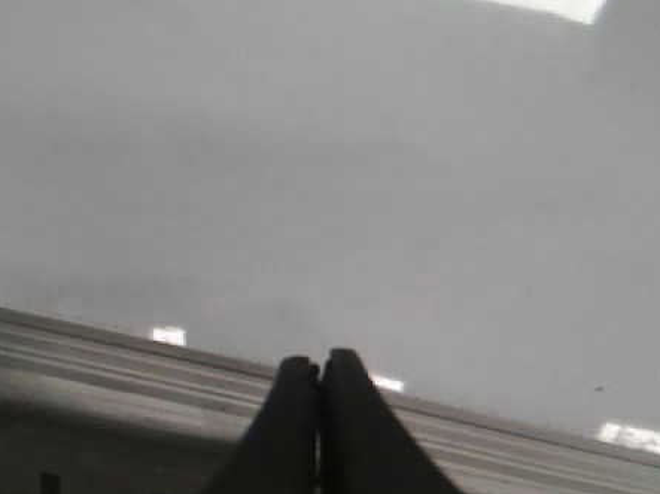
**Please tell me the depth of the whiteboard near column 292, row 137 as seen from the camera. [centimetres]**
~17.9 centimetres

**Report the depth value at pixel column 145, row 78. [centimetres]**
~17.4 centimetres

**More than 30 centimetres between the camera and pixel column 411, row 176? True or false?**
false

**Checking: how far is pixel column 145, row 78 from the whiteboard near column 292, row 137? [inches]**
~1.5 inches

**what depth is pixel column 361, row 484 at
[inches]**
~3.1 inches

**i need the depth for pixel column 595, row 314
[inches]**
~7.7 inches

